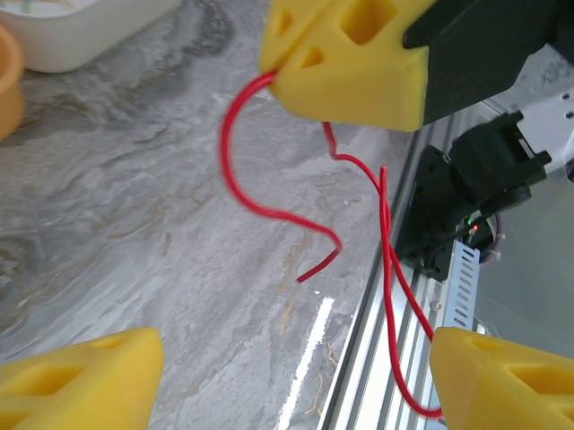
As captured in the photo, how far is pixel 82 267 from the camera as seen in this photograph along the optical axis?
0.289 metres

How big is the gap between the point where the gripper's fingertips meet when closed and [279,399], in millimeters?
241

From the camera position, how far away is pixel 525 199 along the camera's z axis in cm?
34.2

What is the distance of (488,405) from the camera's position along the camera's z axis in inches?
2.66

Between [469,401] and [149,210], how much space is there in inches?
12.22

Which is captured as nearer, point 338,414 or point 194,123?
point 338,414

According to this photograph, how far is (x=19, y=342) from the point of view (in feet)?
0.832

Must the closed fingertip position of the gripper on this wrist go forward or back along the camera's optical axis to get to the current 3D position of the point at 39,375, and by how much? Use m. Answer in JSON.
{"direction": "back", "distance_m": 0.023}

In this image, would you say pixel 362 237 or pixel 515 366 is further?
pixel 362 237

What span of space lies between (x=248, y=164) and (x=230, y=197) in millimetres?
49

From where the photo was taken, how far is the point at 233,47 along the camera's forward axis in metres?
0.462

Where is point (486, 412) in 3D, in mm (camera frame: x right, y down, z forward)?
(38, 39, 68)

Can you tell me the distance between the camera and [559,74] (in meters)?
0.563

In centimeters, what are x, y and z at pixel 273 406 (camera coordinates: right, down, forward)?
(-1.5, 16.2, 29.6)

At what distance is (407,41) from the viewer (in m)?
0.068

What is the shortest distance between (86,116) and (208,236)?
17.1cm

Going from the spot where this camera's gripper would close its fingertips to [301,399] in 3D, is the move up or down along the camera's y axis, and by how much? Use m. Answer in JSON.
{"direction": "down", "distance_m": 0.126}

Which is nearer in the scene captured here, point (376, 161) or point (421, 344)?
point (421, 344)

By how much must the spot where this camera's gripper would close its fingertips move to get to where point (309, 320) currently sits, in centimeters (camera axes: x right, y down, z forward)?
(1.7, 6.6, 24.7)

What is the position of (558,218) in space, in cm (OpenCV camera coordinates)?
(42.8, 0.4, 55.8)

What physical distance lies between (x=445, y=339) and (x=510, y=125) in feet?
1.057

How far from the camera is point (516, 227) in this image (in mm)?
515

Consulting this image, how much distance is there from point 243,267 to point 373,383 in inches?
6.56

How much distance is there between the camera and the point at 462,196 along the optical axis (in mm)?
395

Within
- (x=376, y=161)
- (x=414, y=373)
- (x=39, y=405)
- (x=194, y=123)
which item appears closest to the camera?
(x=39, y=405)

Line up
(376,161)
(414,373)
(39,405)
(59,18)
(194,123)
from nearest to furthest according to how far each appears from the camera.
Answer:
(39,405)
(59,18)
(414,373)
(194,123)
(376,161)

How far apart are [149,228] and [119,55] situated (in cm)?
21.4
